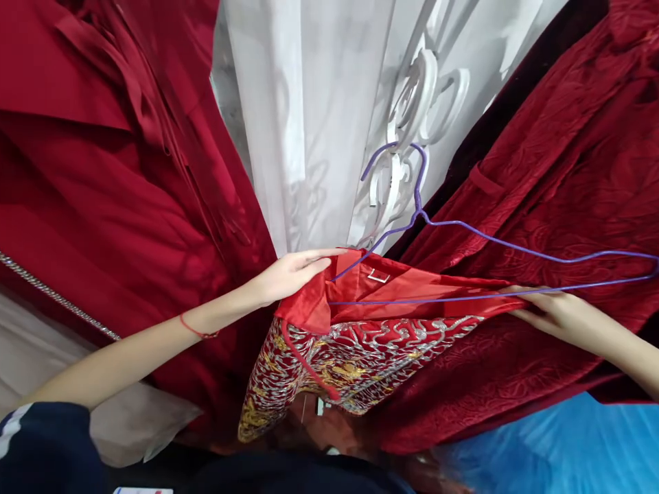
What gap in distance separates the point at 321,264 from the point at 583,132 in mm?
328

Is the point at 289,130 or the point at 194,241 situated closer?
the point at 194,241

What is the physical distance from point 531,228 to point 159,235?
1.675ft

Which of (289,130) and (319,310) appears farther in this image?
(289,130)

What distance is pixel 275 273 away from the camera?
9.03 inches

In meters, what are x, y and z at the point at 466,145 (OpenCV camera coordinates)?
(0.253, -0.250, 0.422)

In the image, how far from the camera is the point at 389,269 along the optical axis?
351mm

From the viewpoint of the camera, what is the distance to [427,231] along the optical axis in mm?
496

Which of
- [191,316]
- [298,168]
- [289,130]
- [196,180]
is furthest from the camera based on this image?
[298,168]

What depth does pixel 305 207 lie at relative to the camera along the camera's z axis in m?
0.65

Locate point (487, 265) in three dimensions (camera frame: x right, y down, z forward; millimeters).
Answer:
(250, 40, 363)

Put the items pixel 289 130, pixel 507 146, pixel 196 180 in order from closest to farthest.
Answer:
pixel 196 180, pixel 507 146, pixel 289 130

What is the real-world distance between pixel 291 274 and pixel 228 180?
28.3 centimetres

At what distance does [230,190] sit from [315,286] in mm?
291

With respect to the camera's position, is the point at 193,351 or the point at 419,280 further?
the point at 193,351

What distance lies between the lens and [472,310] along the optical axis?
31.0 centimetres

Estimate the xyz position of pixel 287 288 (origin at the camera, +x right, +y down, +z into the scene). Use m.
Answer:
(-0.045, 0.059, 0.227)

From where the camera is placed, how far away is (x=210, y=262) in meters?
0.39

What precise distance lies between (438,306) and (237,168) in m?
0.50

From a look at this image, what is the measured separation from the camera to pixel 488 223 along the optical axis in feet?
0.99

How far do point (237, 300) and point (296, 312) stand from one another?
65 millimetres

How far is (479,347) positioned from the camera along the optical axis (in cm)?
40.5

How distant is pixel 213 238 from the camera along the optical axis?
370 millimetres
